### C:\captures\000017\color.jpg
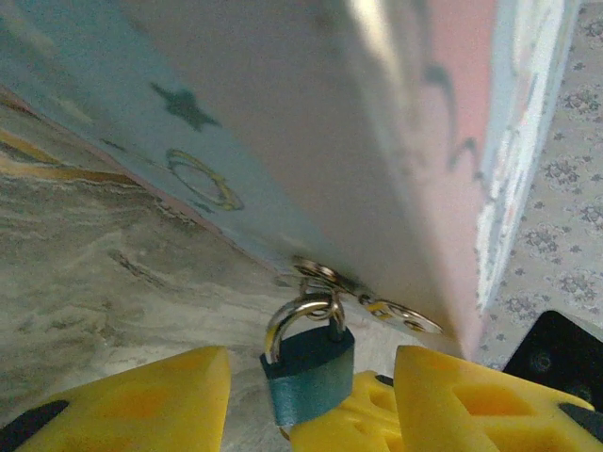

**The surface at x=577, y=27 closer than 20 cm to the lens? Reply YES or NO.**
NO

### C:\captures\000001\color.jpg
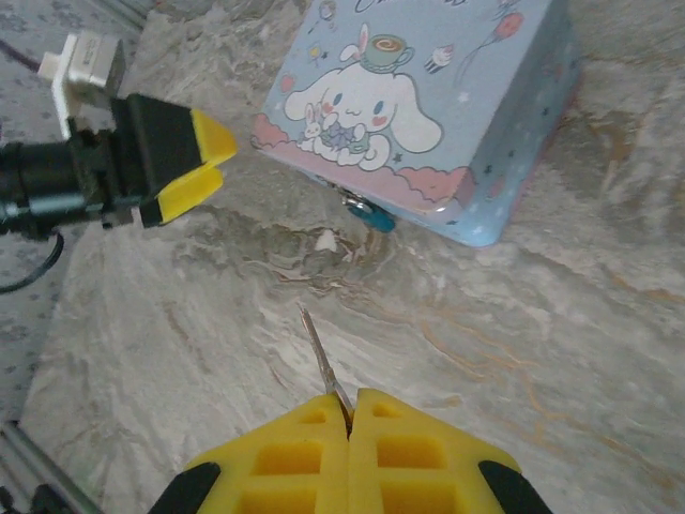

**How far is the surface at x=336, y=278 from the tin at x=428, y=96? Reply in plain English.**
The tin at x=428, y=96 lies at a distance from the surface at x=336, y=278 of about 15.0 cm.

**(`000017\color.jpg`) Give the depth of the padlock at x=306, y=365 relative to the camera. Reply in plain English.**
From the lens, the padlock at x=306, y=365 is about 9.7 cm away.

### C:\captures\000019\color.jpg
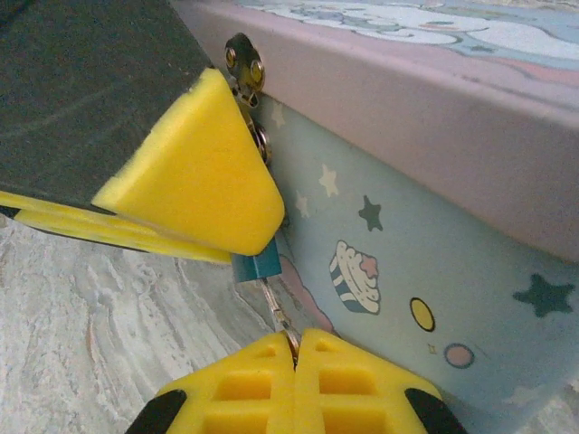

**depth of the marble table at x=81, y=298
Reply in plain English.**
Measured from the camera, the marble table at x=81, y=298 is 19.8 cm away.

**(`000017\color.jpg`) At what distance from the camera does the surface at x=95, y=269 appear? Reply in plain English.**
In camera coordinates, the surface at x=95, y=269 has a depth of 8.5 cm.

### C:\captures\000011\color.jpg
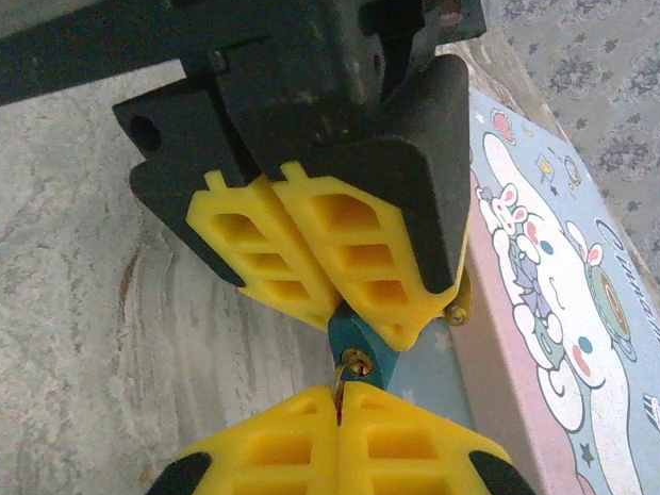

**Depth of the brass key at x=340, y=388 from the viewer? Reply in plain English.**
The depth at the brass key at x=340, y=388 is 8.9 cm.

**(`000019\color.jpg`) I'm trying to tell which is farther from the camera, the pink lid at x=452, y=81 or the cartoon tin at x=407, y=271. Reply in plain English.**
Checking the pink lid at x=452, y=81 against the cartoon tin at x=407, y=271, the farther from the camera turns out to be the cartoon tin.

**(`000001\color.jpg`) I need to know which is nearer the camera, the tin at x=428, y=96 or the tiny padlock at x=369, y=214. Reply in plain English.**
For the tin at x=428, y=96 versus the tiny padlock at x=369, y=214, closer to the camera is the tin.

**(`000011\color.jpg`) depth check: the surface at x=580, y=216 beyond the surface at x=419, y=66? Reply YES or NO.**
YES

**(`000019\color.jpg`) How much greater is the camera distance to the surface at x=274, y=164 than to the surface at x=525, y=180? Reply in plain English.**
Behind the surface at x=525, y=180, at a greater camera distance, sits the surface at x=274, y=164, by 5.3 cm.

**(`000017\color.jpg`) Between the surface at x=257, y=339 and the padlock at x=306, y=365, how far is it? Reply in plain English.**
Between the padlock at x=306, y=365 and the surface at x=257, y=339, the distance is 5.6 cm.

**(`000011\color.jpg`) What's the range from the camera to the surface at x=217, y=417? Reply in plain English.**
The camera sees the surface at x=217, y=417 at a depth of 13.1 cm.

